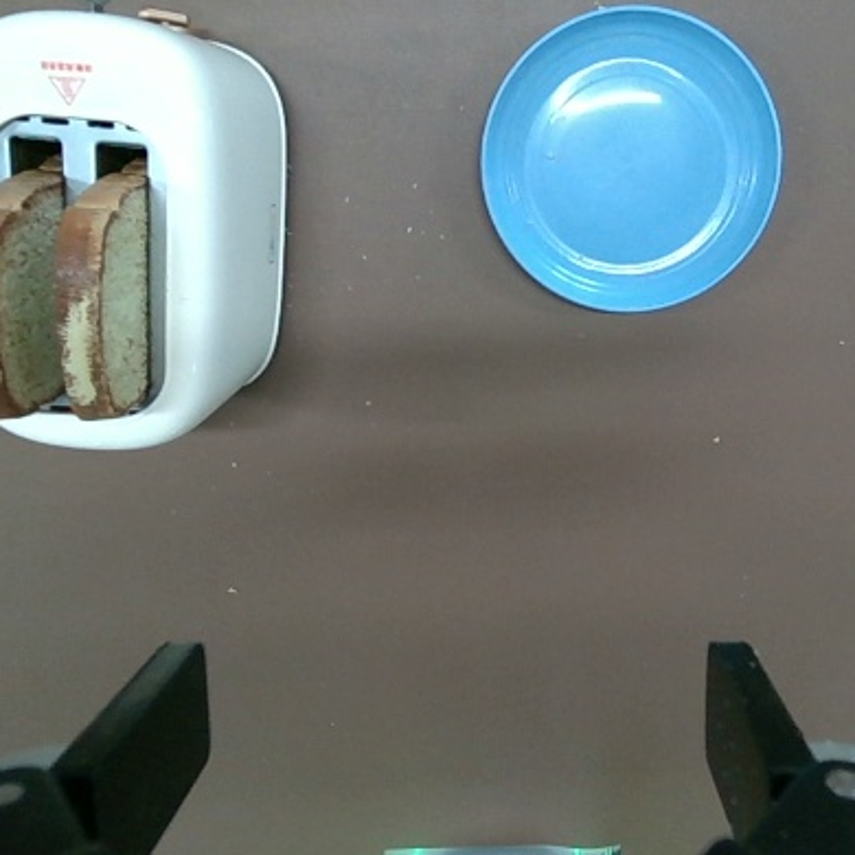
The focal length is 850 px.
- hand lateral shift for the slice at (104, 231): 16.5 cm left.
- Hand cam up/down from the tool axis for the slice at (104, 231): Up.
- depth of the slice at (104, 231): 36.1 cm.
